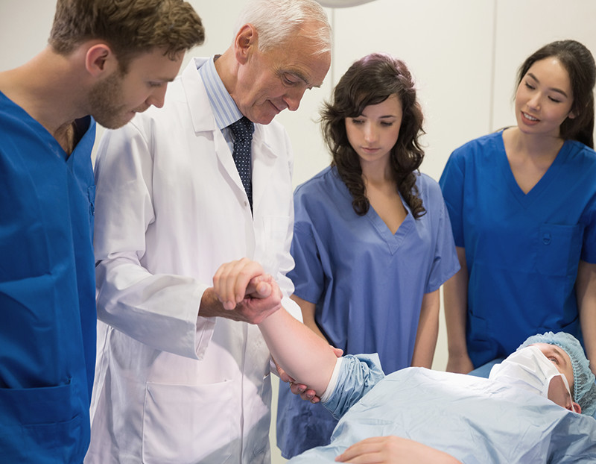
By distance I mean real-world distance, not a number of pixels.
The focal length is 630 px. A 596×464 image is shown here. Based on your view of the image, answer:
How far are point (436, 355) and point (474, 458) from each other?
2060 millimetres

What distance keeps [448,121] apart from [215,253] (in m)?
2.08

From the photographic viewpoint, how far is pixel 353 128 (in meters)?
1.81

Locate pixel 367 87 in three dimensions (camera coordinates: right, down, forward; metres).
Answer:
(0.19, -0.40, 1.76)

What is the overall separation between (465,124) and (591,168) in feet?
3.90

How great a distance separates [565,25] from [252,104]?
2.16 meters

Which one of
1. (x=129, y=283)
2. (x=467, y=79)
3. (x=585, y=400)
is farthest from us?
(x=467, y=79)

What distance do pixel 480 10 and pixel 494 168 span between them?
1.27 m

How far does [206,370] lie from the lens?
1353 millimetres

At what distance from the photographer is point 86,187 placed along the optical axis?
1113 millimetres

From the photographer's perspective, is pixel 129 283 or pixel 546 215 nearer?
pixel 129 283

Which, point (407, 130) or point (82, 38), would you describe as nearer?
point (82, 38)

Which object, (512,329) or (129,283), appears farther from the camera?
(512,329)

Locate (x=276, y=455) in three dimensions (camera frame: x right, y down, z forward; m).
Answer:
(-0.10, 1.02, 2.87)

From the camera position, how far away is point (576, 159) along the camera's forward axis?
79.4 inches

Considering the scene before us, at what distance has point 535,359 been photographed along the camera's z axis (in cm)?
168

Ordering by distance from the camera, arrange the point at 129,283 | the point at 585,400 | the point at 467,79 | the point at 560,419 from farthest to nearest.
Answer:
1. the point at 467,79
2. the point at 585,400
3. the point at 560,419
4. the point at 129,283

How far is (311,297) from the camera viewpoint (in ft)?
5.95

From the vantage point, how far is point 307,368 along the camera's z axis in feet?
4.67

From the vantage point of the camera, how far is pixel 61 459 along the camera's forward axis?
1002 millimetres

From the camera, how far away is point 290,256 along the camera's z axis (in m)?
1.55

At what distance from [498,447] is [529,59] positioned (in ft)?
4.16

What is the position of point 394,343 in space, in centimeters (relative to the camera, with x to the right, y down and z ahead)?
(28, 33, 185)
